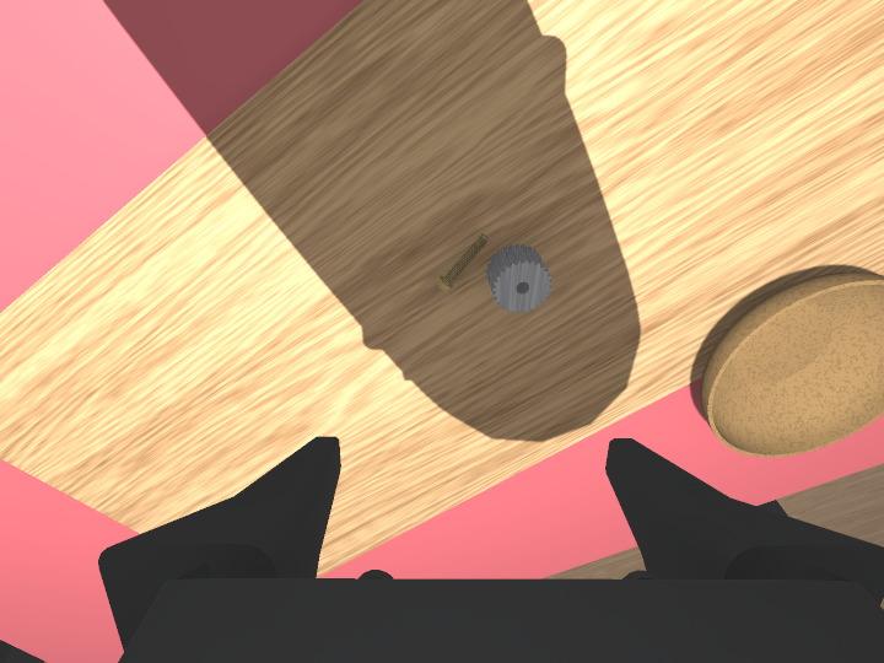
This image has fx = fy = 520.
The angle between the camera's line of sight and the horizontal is 56°.
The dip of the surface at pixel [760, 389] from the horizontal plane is 23°.
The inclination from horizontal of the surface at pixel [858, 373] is 42°.
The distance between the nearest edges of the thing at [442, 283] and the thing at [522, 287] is 0.4 inches.
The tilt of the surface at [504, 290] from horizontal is 0°.
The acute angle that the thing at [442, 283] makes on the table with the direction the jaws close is 52°.
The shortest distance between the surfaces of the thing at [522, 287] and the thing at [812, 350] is 4.6 inches.
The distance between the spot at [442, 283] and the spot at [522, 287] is 1.8 inches.
